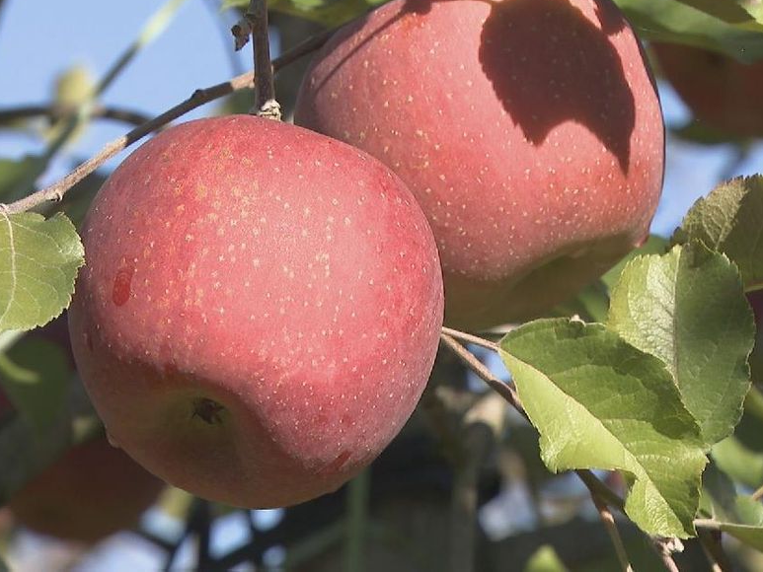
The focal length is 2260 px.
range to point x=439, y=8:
54.0cm
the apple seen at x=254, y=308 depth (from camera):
47.1cm
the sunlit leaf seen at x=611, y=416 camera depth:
50.5cm
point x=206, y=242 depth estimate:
47.6cm
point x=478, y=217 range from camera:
52.4cm
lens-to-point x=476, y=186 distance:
52.2cm
